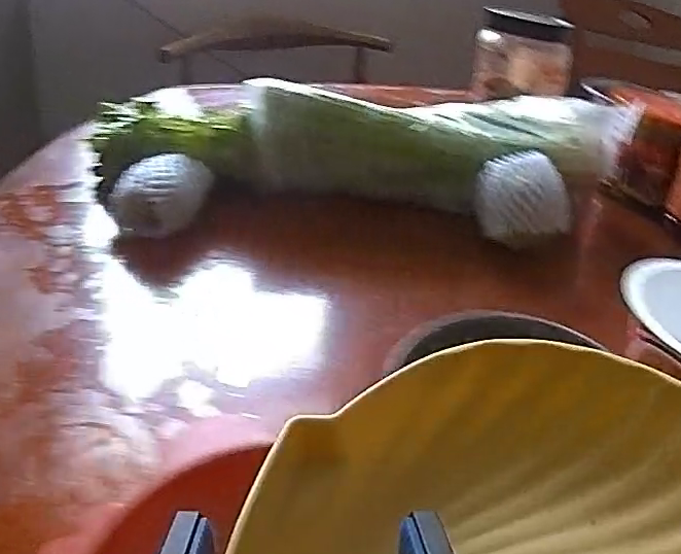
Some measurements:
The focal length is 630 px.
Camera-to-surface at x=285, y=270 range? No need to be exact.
16 inches
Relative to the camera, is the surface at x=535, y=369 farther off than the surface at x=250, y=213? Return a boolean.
false
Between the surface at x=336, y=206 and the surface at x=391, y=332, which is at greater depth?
the surface at x=336, y=206
